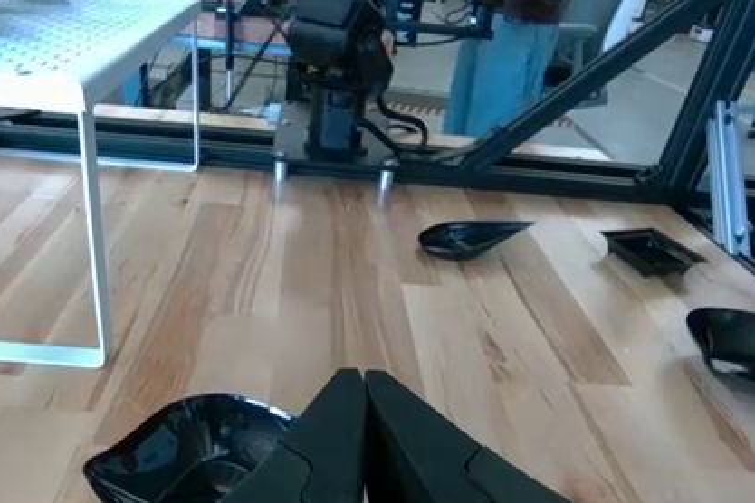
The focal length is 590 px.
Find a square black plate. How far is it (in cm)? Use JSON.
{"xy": [645, 248], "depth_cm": 50.6}
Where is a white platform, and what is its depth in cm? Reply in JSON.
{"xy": [42, 53], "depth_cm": 28.8}
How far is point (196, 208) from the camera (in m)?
0.515
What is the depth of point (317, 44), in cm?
53.1
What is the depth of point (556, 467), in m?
0.295
